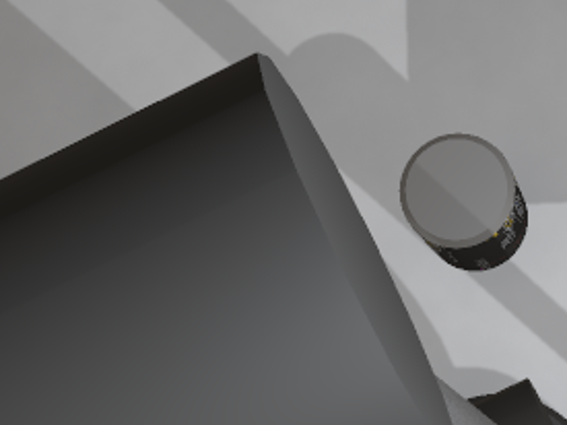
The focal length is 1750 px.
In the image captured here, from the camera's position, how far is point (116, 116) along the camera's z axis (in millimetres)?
1162

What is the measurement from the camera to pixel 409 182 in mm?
991

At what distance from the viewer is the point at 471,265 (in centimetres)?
106.2

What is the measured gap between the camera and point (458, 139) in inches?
38.95

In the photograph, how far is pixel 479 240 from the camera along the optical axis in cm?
98.1

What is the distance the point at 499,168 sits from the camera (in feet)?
3.222
